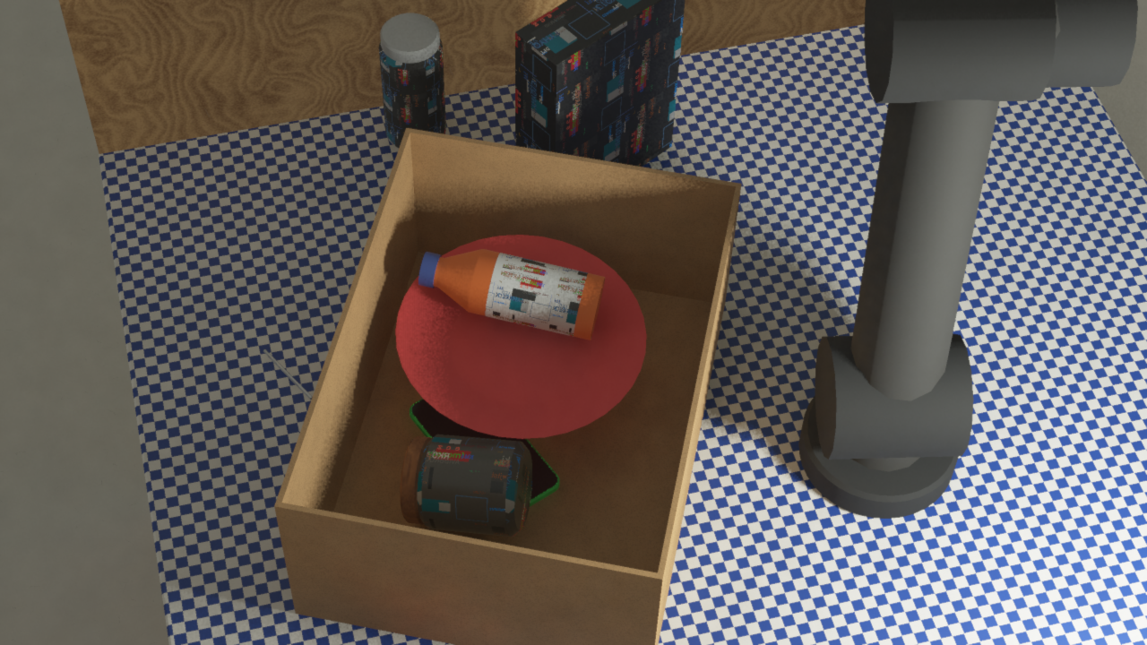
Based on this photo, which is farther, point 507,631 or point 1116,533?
point 1116,533

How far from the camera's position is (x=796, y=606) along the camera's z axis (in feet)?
5.271

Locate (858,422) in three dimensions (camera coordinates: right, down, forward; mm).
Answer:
(234, 82, 1578)

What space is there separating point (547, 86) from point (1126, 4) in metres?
0.530

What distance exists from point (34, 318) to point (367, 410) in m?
1.286

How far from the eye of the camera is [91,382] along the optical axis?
2.772 metres

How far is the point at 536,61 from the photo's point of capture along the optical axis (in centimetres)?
169.9

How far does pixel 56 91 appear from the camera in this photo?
10.226 feet

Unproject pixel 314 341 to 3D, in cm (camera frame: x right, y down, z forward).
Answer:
(-23.8, 1.8, 176.2)

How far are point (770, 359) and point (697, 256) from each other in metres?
0.117

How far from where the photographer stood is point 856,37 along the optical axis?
2.016 m

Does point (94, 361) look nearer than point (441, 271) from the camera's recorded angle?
No

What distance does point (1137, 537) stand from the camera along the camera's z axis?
1655mm

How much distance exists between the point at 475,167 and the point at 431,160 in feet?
0.133

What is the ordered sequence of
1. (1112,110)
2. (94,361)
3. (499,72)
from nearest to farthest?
(499,72) < (94,361) < (1112,110)

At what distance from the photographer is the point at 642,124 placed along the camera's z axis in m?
1.846

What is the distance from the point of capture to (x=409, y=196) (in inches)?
68.49
